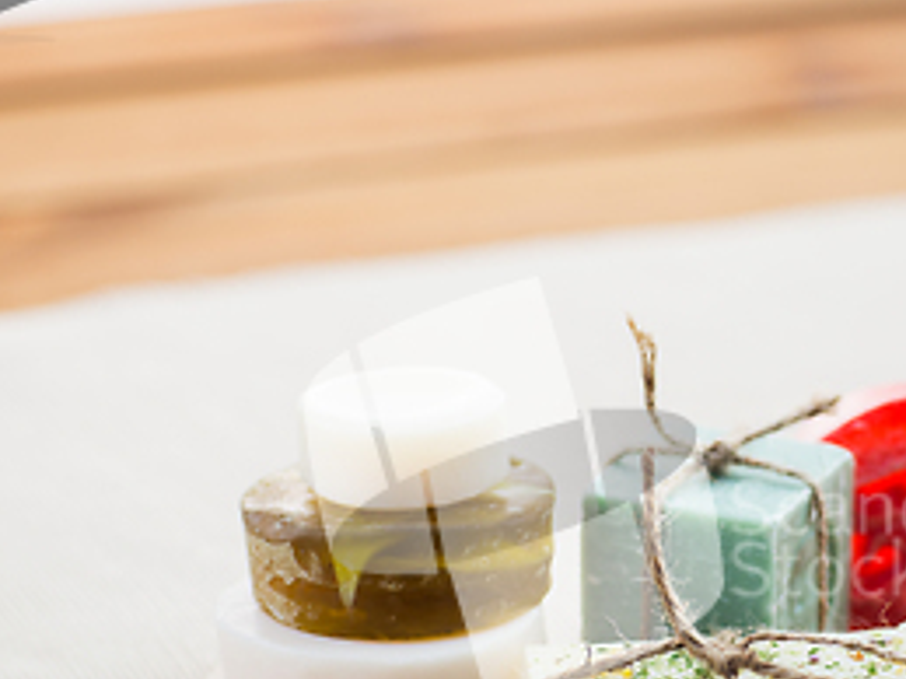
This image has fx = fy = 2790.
> Check whether the distance from the camera to the teal soap bar seen at (722, 544) exceeds 100 cm. (yes/no)
no
> Compute the norm of the vector from the spot at (522, 537) to the teal soap bar seen at (722, 544).
roughly 4.3 cm
> Check which of the spot at (522, 537) and the spot at (187, 435) is farther from the camera.
the spot at (187, 435)
> Let me know the depth of the spot at (404, 663).
roughly 53.5 cm
> How far back from the lens is the spot at (697, 453)?
roughly 57.2 cm
